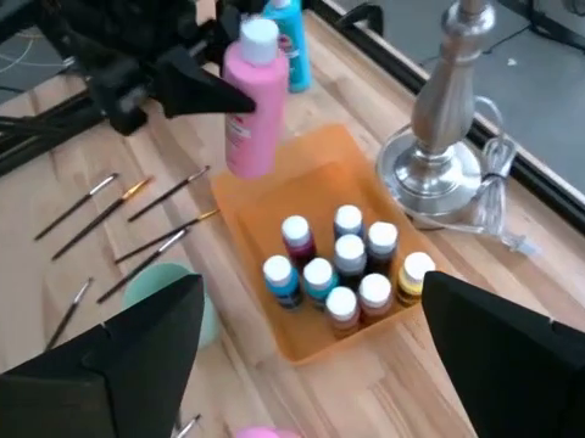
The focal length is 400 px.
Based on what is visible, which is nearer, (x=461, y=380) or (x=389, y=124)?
(x=461, y=380)

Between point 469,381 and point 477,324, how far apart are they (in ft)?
0.046

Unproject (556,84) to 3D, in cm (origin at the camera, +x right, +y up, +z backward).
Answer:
(107.1, 54.8, -161.5)

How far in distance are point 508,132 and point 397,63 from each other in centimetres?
114.8

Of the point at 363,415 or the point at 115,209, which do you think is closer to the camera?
the point at 363,415

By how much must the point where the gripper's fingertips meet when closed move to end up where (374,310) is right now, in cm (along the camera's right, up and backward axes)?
(6.9, -6.8, -26.4)

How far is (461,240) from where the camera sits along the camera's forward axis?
480 millimetres

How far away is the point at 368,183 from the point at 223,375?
11.44 inches

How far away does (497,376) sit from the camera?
0.252 ft

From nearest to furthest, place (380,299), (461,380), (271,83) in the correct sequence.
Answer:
(461,380) → (271,83) → (380,299)

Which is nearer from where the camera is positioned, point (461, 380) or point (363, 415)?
point (461, 380)

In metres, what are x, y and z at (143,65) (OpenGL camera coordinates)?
(-0.115, 0.118, -0.300)

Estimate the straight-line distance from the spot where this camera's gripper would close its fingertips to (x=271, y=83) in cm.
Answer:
23.5

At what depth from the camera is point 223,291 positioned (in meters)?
0.496

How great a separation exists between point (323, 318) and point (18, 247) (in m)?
0.468

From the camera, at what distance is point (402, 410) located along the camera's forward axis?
403 millimetres

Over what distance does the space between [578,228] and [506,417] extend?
480 mm

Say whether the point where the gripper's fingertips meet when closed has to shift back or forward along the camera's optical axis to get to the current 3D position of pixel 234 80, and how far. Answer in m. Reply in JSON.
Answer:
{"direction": "forward", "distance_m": 0.196}

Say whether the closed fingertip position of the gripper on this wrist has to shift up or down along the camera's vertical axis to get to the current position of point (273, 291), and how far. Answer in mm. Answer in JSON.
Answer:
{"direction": "down", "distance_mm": 56}

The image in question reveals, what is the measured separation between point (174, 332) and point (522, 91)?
6.229 ft

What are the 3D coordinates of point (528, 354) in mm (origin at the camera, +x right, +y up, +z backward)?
(41, -23, -69)

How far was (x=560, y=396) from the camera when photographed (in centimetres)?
6.2

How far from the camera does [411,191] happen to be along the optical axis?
47.8 cm

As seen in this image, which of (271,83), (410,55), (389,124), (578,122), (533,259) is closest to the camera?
(271,83)

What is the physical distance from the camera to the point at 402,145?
515 mm

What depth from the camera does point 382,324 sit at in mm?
385

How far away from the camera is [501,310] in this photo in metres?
0.080
